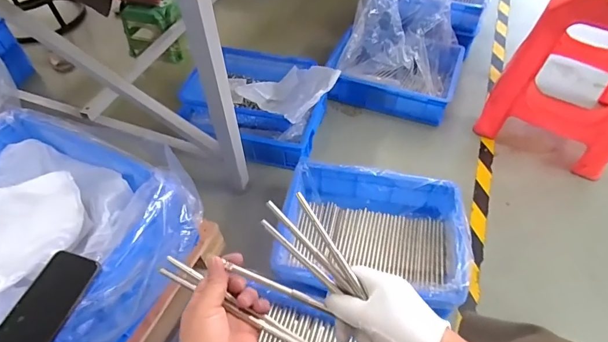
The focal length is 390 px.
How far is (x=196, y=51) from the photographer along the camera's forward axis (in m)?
0.726

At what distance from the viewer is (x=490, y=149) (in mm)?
1216

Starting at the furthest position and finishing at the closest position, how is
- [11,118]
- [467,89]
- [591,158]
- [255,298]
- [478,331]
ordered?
[467,89]
[591,158]
[11,118]
[478,331]
[255,298]

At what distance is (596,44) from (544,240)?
0.655 meters

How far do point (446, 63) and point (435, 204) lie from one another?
2.076 feet

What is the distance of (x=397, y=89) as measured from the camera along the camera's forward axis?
4.139 ft

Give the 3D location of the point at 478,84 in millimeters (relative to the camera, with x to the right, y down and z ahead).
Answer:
(692, -344, 1551)

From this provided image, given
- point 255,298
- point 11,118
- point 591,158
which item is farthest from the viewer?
point 591,158

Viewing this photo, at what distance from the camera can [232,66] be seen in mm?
1231

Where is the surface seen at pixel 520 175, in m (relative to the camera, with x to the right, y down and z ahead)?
(0.650, 0.013, 1.173)

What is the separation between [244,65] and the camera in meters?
1.220

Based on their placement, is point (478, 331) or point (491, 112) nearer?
point (478, 331)

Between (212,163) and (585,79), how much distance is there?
54.99 inches

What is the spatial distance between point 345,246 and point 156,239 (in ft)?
1.574

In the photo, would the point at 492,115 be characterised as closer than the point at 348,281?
No

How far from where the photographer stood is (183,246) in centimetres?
63.5

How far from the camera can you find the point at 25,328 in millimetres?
495

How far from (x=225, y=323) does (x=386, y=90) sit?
105.3 cm

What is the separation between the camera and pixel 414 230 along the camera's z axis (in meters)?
0.965

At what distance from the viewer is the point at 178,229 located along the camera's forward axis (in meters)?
0.635

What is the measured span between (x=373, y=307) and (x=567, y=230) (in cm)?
91.0

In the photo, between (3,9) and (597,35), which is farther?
(597,35)

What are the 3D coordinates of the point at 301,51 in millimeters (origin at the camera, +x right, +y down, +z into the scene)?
(-12, -523, 1697)
